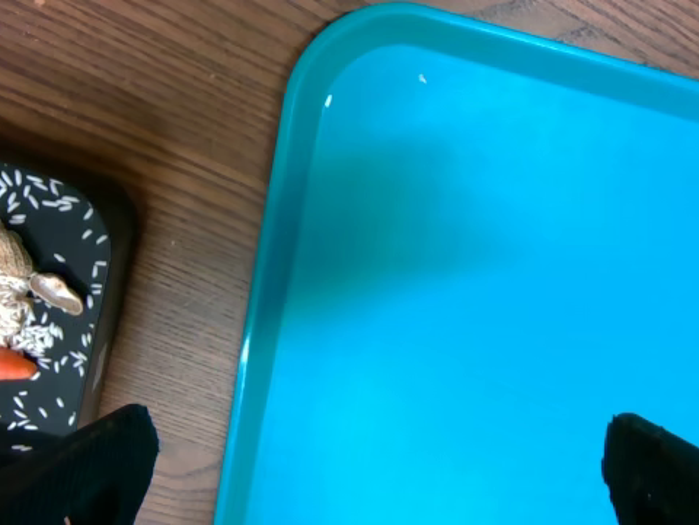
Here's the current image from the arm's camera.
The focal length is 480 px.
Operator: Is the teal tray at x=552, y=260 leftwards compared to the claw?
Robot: nope
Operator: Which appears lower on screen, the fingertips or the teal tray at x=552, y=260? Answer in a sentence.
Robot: In the frame, the fingertips appear lower than the teal tray at x=552, y=260.
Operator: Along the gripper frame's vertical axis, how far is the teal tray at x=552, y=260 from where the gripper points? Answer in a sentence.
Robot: For the arm to point straight at the teal tray at x=552, y=260, its up/down shift in the end effector's frame is 1.2 in down.
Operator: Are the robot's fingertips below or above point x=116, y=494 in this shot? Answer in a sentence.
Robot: The robot's fingertips appear above point x=116, y=494 in the shot.
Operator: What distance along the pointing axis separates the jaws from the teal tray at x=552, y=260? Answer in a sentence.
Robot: The teal tray at x=552, y=260 lies ahead of the gripper tips, along the gripper axis, by 5.7 in.
